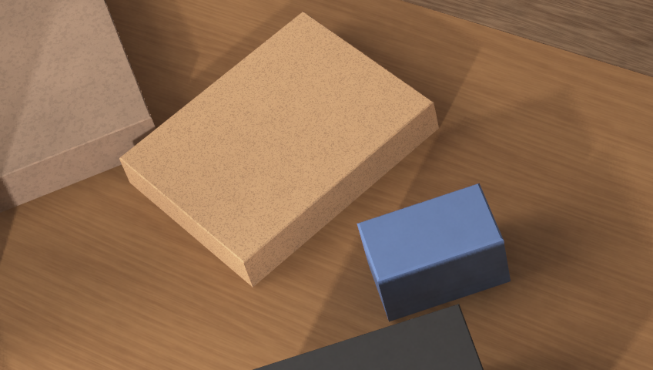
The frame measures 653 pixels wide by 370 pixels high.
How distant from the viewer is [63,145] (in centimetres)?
118.8

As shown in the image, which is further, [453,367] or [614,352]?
[614,352]

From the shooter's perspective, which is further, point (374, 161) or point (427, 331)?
point (374, 161)

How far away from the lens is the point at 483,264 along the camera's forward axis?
1073mm

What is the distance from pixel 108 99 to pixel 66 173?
60 mm

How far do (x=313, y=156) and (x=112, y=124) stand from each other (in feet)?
0.480

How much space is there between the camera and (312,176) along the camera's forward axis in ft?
3.736

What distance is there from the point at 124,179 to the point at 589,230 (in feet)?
1.071

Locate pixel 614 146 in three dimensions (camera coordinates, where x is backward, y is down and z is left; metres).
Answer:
(-1.146, -0.025, -0.191)

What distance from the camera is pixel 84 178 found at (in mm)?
1210

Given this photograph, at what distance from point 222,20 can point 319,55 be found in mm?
112

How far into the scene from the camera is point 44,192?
1206mm

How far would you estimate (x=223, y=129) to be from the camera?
1178 millimetres

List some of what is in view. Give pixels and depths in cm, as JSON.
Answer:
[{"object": "block", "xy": [434, 252], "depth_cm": 106.1}]

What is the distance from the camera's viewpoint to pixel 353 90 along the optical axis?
117.8cm

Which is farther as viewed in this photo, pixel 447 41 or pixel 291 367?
pixel 447 41

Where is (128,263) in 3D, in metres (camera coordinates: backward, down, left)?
(-1.160, 0.052, 0.133)

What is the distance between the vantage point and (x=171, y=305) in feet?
3.714
